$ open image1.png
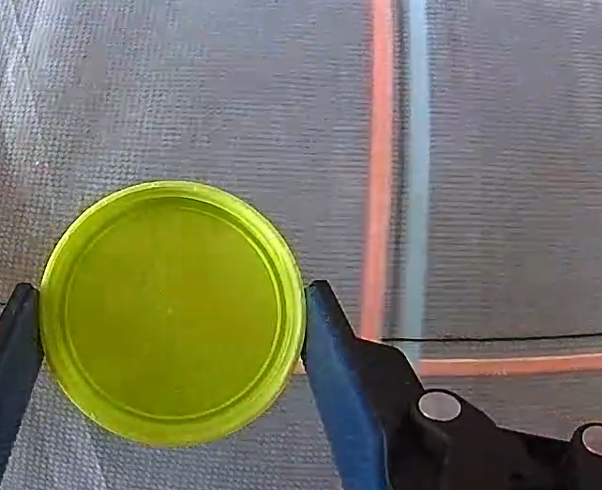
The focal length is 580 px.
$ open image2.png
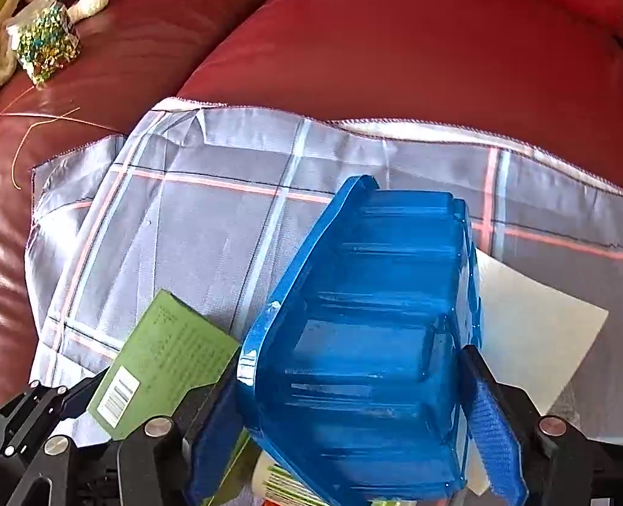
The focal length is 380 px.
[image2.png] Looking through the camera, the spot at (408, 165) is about 286 mm away.
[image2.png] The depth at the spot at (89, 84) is 456 mm.
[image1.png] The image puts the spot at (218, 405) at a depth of 119 mm.
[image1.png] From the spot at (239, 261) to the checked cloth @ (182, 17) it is 92 mm.
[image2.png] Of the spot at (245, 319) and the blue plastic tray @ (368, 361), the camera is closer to the blue plastic tray @ (368, 361).
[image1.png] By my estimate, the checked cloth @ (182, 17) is 170 mm from the camera.
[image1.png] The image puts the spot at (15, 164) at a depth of 160 mm.
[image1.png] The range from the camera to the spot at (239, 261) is 122 mm.
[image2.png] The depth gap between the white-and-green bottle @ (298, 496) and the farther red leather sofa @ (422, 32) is 270 mm.
